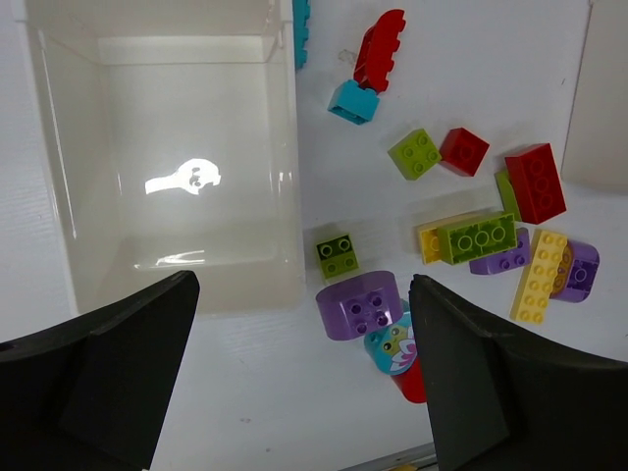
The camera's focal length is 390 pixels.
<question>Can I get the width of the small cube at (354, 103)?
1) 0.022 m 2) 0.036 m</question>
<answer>2</answer>
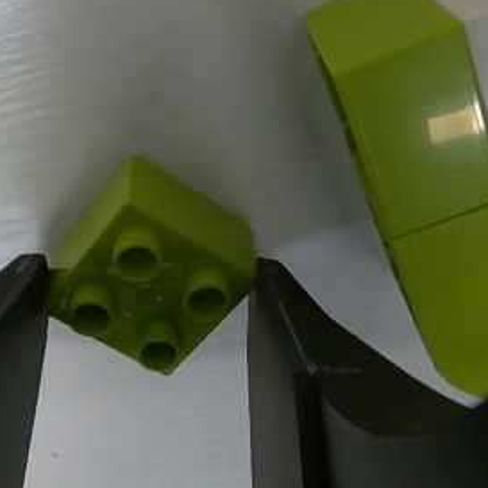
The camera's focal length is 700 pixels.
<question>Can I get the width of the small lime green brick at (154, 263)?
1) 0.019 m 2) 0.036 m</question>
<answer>2</answer>
